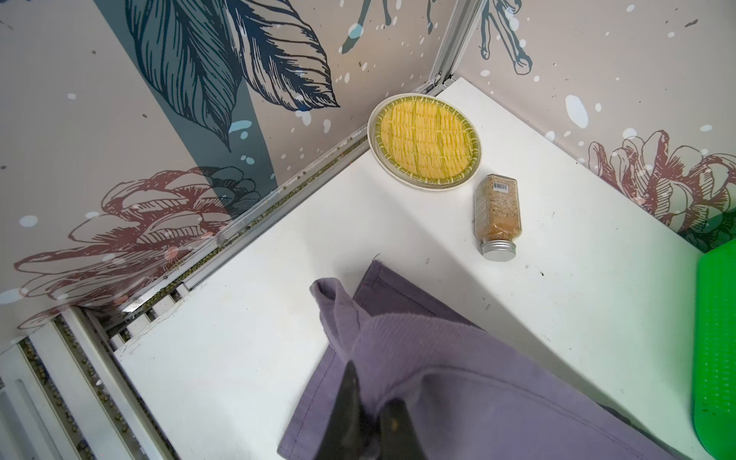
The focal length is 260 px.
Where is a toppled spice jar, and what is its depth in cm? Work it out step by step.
Location: (496, 197)
Edges: (497, 175), (498, 261)
Apparent size = sqrt((498 - 497)^2 + (261 - 175)^2) = 86 px
Actual size ≈ 11.9 cm
Depth = focal length * actual size / apparent size = 260 * 11.9 / 86 = 36.0 cm
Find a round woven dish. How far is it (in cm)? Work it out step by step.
Location: (423, 138)
Edges: (368, 126), (479, 157)
Apparent size = sqrt((479 - 368)^2 + (157 - 126)^2) = 115 px
Actual size ≈ 19.2 cm
Depth = focal length * actual size / apparent size = 260 * 19.2 / 115 = 43.4 cm
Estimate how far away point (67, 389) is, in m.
0.256
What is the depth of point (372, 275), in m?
0.345
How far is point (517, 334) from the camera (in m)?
0.343
